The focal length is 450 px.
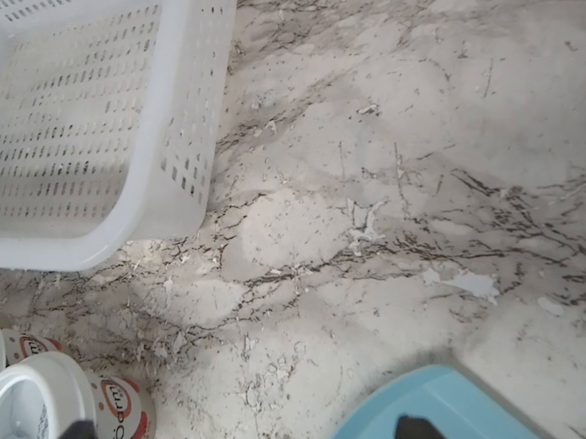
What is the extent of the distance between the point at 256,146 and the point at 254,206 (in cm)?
3.7

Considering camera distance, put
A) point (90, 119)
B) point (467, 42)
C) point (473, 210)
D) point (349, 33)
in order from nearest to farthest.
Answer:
point (473, 210), point (467, 42), point (349, 33), point (90, 119)

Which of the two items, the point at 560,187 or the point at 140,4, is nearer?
the point at 560,187

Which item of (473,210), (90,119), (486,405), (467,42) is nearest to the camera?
(486,405)

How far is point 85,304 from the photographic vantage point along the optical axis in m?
0.31

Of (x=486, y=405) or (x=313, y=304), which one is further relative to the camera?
(x=313, y=304)

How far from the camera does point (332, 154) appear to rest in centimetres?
26.7

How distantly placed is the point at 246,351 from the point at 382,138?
134 mm

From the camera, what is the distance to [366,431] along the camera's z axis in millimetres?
217

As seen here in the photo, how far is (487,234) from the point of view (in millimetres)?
227

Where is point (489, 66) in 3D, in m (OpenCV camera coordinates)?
(0.100, -0.075, 0.247)

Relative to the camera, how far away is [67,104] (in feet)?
1.19

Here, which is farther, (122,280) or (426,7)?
(122,280)

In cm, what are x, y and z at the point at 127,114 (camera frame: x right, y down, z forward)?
(-12.9, -7.6, 33.3)

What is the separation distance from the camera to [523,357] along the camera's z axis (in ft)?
0.69

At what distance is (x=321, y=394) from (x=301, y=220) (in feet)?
0.28

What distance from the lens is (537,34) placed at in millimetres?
242

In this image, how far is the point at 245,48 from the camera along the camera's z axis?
1.019ft

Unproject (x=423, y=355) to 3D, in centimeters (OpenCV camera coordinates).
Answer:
(5.9, 5.8, 22.5)

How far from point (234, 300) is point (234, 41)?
0.562 ft

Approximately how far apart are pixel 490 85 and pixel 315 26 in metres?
0.11

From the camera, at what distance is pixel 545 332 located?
21.0cm

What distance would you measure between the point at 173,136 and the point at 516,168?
0.546 ft
